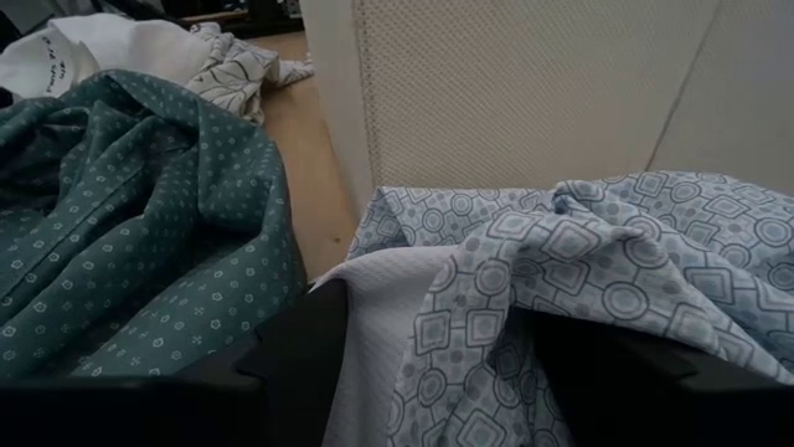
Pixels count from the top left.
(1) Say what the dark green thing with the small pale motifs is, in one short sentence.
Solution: It is a crumpled piece of fabric, possibly a garment.
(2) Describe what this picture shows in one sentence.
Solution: A close-up from a gripper camera shows a pale blue cloth with a geometric print between dark gripper fingers, with a dark green patterned cloth to the left, more white and patterned fabric behind it, and an off-white textured panel in the background.
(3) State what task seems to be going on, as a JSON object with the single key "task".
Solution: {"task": "handling or sorting pieces of clothing or cloth"}
